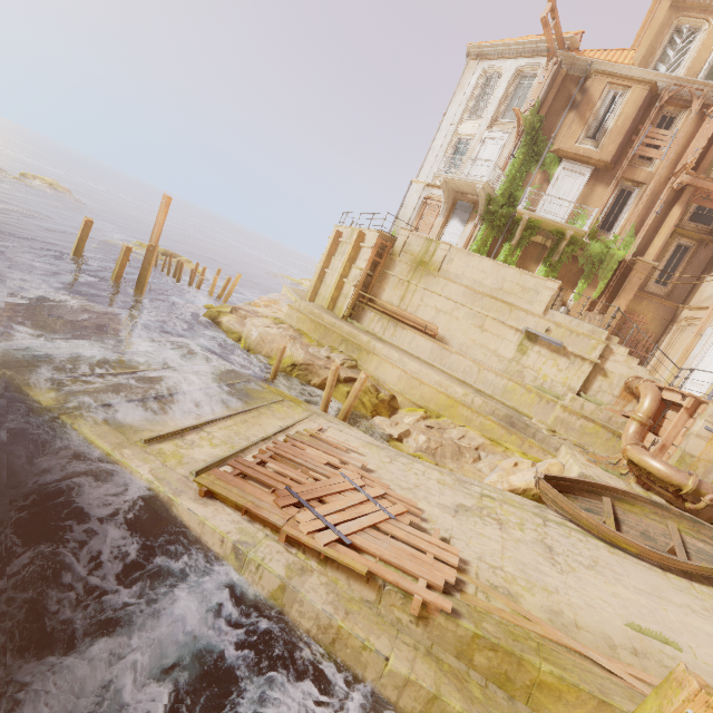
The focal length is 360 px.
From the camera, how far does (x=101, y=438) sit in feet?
24.9

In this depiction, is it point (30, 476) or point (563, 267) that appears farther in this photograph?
point (563, 267)

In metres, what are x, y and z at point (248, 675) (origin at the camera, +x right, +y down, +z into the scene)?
(-1.64, 4.85, 5.42)

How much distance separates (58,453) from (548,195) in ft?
72.5

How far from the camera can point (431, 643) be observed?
19.0ft

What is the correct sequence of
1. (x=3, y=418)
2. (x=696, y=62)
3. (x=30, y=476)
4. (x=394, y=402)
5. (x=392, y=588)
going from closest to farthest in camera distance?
(x=392, y=588)
(x=30, y=476)
(x=3, y=418)
(x=394, y=402)
(x=696, y=62)

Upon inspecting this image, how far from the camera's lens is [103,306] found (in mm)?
17203

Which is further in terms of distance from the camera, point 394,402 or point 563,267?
point 563,267

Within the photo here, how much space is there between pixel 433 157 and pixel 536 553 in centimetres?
2339

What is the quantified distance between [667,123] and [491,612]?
2470cm

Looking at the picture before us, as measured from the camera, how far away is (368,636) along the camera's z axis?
547 cm

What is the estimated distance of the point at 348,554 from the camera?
625cm

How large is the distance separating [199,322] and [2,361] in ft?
33.2

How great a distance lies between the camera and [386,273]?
1912cm

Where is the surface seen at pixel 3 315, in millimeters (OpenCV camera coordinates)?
(-11034, -1273, 11156)

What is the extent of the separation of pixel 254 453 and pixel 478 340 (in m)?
11.7

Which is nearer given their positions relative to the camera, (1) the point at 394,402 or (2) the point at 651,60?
(1) the point at 394,402

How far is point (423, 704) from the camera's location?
512cm

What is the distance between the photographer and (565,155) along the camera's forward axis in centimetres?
1938

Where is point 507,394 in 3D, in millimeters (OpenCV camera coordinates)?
(6686, 1702, 15789)

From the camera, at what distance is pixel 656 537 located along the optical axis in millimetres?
9742

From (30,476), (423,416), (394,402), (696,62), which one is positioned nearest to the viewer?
(30,476)

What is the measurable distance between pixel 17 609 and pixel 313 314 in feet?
50.3
